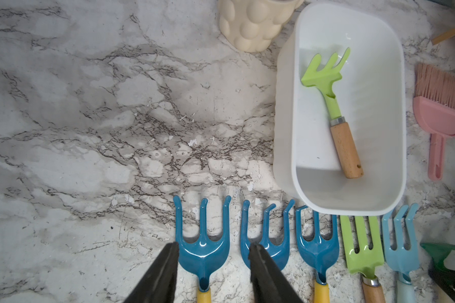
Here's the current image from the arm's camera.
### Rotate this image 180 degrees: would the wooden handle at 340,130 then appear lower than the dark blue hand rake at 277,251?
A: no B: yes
B

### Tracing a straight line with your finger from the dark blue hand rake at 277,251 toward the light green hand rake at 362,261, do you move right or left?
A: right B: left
A

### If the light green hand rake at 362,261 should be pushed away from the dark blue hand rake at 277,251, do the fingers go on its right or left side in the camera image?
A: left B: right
A

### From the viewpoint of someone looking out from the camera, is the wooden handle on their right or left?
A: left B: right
B

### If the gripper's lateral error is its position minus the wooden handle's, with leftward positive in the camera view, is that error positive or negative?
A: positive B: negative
A

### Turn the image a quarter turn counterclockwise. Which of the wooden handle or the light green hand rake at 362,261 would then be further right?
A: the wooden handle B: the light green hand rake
B

